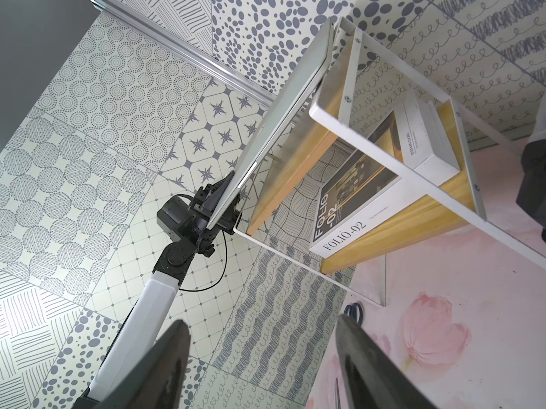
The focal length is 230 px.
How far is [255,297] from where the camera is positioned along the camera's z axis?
0.638 metres

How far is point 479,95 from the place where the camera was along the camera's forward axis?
1.342ft

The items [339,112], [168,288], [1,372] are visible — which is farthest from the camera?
[1,372]

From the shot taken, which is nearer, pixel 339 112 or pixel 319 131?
pixel 339 112

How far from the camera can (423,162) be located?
0.282 meters

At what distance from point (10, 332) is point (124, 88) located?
0.615 m

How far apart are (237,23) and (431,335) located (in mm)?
668

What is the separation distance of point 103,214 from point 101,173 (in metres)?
0.098

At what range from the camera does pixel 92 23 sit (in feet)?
1.946

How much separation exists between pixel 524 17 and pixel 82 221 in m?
0.864

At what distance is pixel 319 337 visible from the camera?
0.678 meters

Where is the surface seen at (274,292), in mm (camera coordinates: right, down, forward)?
(2, 230, 653)

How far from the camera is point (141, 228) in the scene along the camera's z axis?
579 mm

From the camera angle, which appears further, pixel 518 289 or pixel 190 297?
pixel 190 297

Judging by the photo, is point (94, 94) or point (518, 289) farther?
point (94, 94)

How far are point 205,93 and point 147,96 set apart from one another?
6.14 inches

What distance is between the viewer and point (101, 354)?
54.5 centimetres

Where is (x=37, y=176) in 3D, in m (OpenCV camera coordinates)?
(-0.578, -0.064, 0.529)

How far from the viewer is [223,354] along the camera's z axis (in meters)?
0.610

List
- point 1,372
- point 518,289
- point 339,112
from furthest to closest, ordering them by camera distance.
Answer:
point 1,372
point 518,289
point 339,112

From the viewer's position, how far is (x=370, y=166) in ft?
1.300

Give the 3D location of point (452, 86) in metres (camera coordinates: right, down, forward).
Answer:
(0.312, -0.192, 0.414)

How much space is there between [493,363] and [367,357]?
38.0 centimetres
